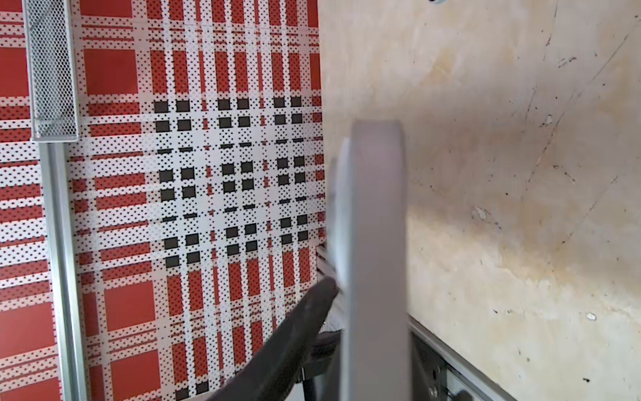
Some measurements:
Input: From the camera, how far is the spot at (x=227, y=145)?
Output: 772 mm
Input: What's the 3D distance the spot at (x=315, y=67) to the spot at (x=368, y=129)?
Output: 780 mm
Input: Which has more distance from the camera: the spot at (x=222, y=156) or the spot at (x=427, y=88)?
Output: the spot at (x=222, y=156)
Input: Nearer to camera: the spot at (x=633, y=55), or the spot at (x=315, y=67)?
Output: the spot at (x=633, y=55)
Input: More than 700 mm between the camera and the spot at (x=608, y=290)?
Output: no
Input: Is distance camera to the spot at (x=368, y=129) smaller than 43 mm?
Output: no
